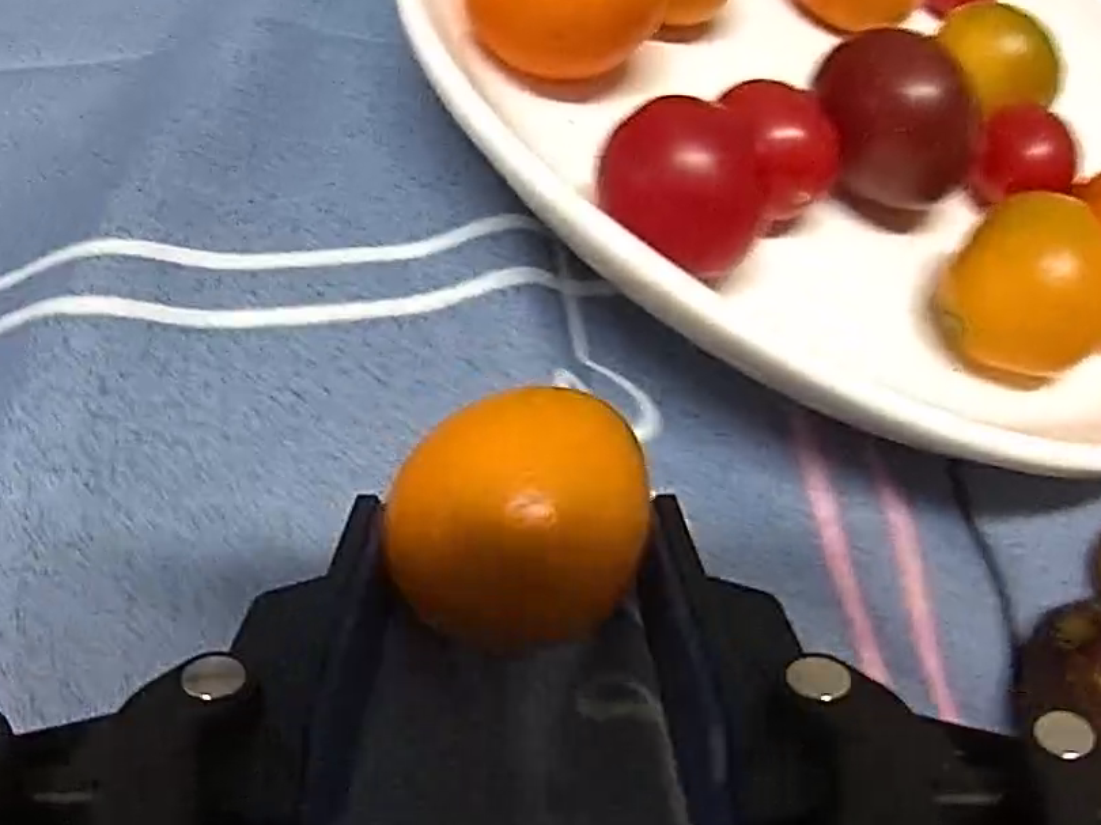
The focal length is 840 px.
Prompt: Estimate depth: the white plate.
Response: It's about 160 millimeters away.

Prompt: Which has the larger distance to the camera, the yellow fruit at pixel (521, 510) or the red tomato at pixel (678, 184)?
Response: The red tomato.

Prompt: Give me the width of the yellow fruit at pixel (521, 510), please.
Response: I'd put it at 35 millimeters.

